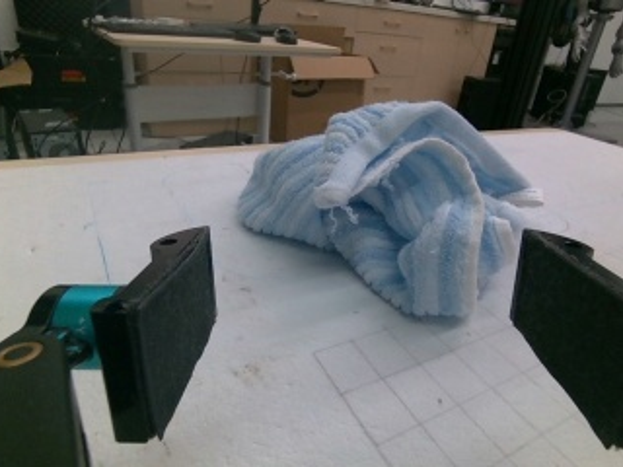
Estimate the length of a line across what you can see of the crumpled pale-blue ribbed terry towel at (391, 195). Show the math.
Physical size ≈ 9.7 cm
Edges: (353, 267), (440, 104)
Apparent size = √((440 − 353)² + (267 − 104)²) = 185 px
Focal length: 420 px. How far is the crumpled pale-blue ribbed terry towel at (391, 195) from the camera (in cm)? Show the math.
Depth = focal length × physical size / apparent size = 420 × 9.7 / 185 = 22.0 cm
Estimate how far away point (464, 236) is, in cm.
18.6
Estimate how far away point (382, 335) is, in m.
0.19
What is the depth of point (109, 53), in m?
2.15
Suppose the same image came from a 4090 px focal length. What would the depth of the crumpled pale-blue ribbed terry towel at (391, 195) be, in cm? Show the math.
Depth = focal length × physical size / apparent size = 4090 × 9.7 / 185 = 214.4 cm
